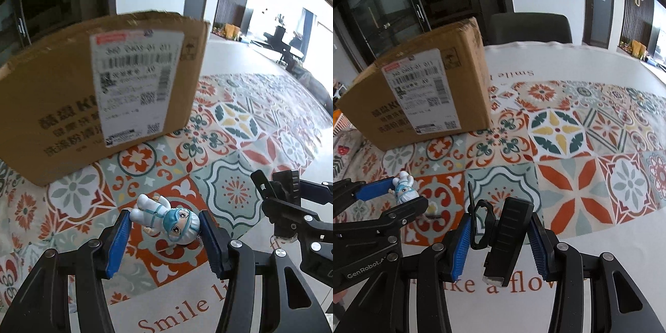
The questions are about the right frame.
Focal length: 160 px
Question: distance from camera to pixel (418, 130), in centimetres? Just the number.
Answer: 22.0

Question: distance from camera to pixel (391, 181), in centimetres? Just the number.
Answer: 15.7

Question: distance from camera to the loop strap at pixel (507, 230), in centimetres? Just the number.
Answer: 10.0

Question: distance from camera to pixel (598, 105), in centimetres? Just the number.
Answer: 24.1

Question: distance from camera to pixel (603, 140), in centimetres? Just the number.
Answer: 20.5

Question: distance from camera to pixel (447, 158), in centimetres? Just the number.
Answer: 22.4

